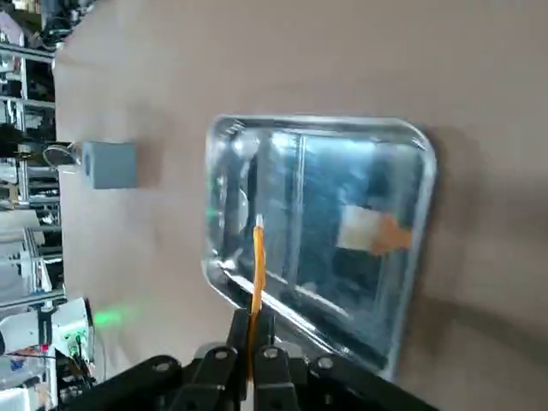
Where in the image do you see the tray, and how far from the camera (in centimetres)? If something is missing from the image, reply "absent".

(402, 283), 22.9cm

